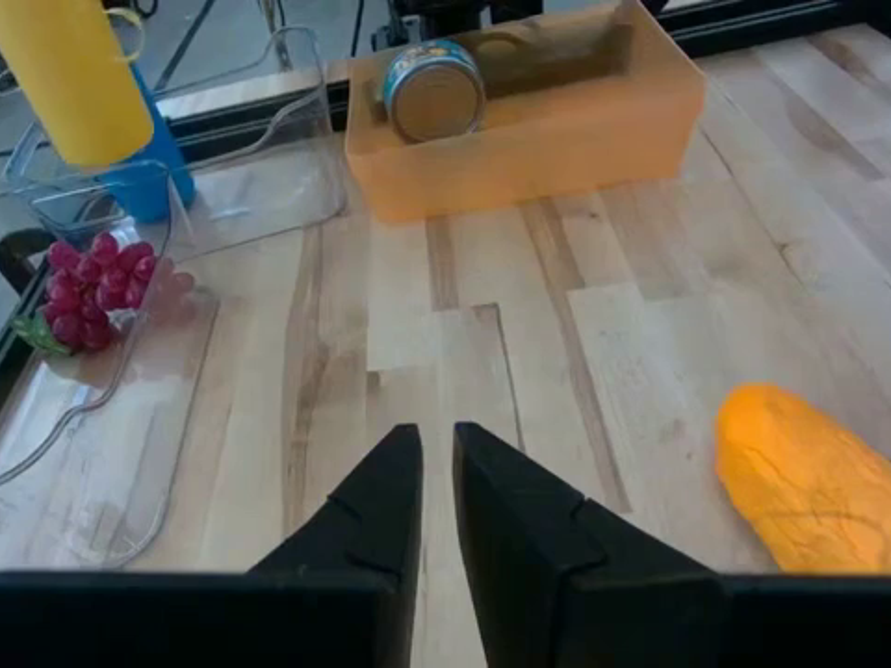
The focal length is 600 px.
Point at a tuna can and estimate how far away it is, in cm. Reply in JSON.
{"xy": [433, 75], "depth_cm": 48.5}
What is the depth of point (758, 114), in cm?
47.3
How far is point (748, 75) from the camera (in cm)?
51.7
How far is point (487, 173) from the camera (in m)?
0.441
